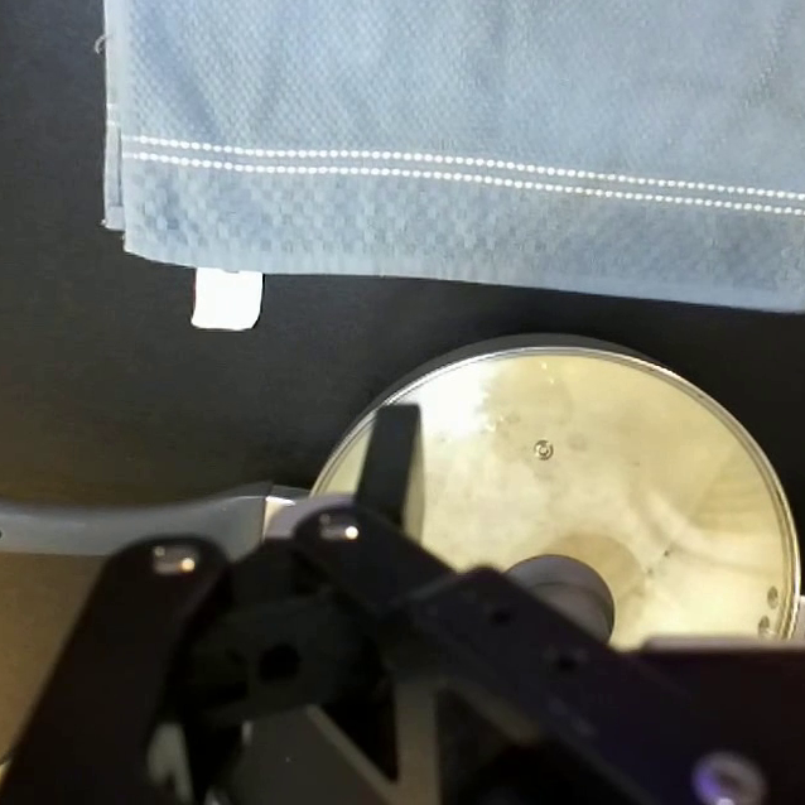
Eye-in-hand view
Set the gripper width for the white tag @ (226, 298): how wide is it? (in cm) 4 cm
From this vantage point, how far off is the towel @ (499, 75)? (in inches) 20 in
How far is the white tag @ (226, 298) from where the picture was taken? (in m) 0.52 m
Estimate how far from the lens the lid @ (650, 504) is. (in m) 0.49 m
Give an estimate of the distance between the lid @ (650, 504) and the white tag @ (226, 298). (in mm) 262 mm
